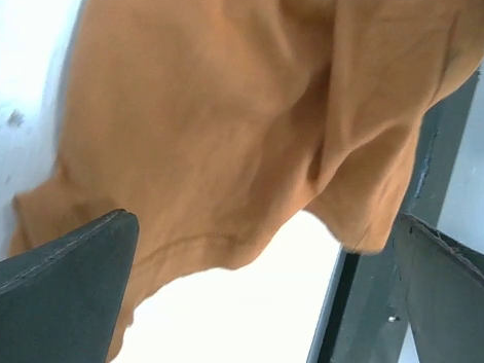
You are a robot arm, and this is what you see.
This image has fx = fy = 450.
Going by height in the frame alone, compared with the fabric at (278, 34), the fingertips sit lower.
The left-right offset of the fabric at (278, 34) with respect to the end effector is 0.2 inches to the right.
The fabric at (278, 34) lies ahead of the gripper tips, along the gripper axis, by 3.2 inches.
